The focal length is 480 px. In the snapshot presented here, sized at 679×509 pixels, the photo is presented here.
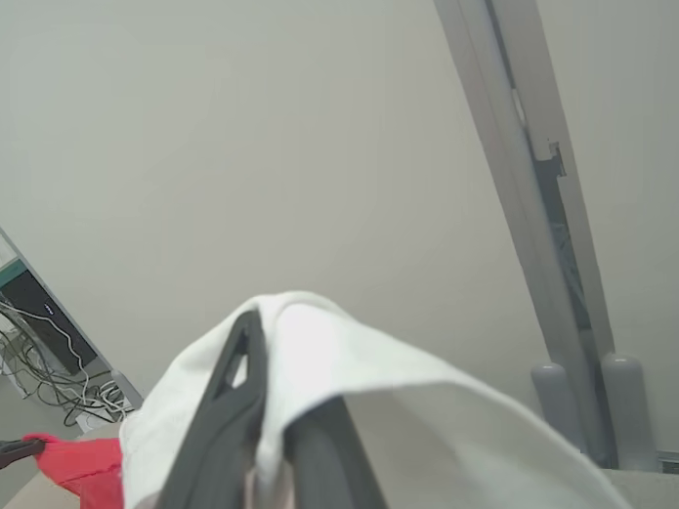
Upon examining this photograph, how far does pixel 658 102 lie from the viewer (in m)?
0.44

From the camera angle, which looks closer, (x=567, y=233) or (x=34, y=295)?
(x=567, y=233)

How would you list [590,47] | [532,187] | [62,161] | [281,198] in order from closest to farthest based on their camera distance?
[590,47] < [532,187] < [281,198] < [62,161]

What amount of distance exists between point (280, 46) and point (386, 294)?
337mm

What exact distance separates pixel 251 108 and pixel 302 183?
0.366 feet

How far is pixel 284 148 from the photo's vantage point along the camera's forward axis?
1.961ft

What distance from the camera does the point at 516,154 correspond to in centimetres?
50.7

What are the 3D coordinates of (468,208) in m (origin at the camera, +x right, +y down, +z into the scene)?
(0.137, -0.050, 0.550)

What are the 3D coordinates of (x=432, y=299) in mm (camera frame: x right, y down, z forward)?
(114, 56, 636)

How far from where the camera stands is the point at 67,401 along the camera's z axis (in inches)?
68.67

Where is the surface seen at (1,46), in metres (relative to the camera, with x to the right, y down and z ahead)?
(-0.506, -0.315, 0.653)

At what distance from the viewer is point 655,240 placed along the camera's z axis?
0.50 metres

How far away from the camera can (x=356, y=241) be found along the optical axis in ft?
2.08

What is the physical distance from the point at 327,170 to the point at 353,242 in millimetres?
103

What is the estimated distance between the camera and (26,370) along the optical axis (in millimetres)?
1665

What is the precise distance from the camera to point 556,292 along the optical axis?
0.57 metres

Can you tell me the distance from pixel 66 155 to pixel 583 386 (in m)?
0.81

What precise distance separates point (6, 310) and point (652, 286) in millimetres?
1724

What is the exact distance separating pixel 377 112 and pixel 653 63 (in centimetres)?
23.7

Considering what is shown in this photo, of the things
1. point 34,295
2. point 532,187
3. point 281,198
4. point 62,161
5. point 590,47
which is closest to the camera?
point 590,47

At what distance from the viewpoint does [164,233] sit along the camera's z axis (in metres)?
0.76

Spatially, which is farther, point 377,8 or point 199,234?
point 199,234

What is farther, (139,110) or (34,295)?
(34,295)
